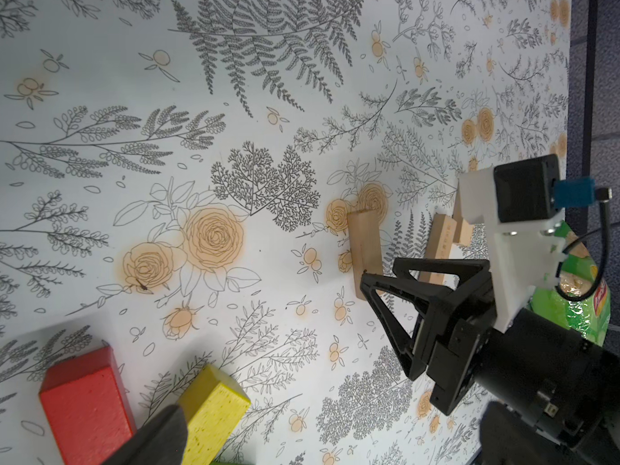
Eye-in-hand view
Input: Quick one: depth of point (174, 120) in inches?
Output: Approximately 7.6in
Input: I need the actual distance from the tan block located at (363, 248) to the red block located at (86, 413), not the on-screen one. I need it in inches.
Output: Approximately 8.1in
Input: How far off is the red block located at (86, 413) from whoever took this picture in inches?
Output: Approximately 6.0in
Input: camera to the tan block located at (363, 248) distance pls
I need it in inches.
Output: Approximately 10.4in
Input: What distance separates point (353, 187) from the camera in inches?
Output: Approximately 10.7in
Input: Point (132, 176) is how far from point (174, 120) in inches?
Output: Approximately 1.6in
